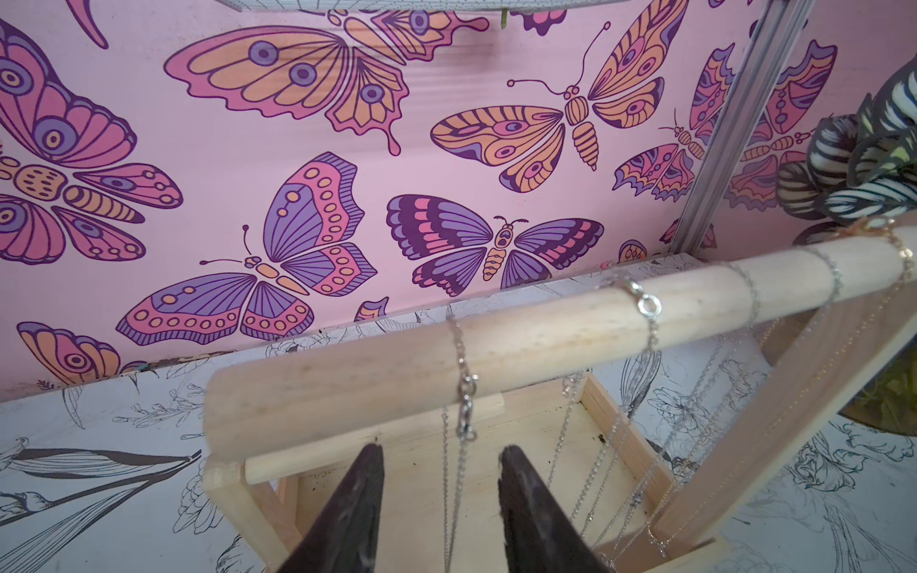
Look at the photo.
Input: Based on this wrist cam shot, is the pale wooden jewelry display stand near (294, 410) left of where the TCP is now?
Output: Yes.
